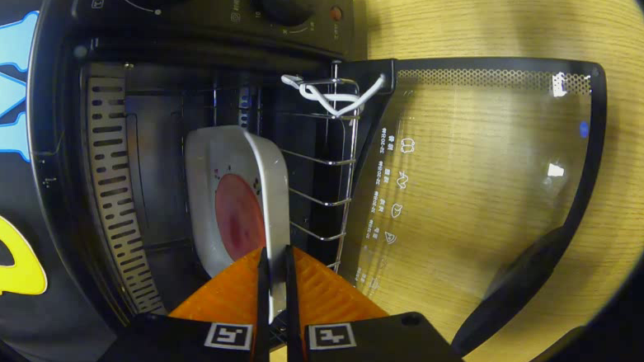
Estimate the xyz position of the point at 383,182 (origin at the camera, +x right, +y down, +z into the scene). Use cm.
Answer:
(4.1, 0.2, 17.2)

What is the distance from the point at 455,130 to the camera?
0.138 m

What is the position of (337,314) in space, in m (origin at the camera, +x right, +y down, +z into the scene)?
(0.008, 0.057, 0.087)

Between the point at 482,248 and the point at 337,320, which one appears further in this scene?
the point at 482,248

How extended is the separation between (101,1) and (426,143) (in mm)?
179

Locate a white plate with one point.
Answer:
(235, 185)

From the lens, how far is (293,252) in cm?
13.9

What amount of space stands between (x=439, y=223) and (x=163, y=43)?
0.178 m

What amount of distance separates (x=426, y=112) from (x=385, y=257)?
112 mm

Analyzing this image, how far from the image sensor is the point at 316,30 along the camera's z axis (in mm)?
121

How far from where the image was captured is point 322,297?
0.329ft

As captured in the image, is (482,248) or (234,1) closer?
(234,1)

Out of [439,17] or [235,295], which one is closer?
[235,295]

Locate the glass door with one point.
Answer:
(491, 169)

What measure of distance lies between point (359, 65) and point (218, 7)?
0.082 m

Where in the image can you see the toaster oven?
(210, 86)

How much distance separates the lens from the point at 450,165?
0.142 metres

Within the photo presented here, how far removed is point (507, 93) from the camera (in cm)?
11.3

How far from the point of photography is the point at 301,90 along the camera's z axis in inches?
4.97

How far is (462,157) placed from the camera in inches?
5.43

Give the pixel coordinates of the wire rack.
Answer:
[326,169]
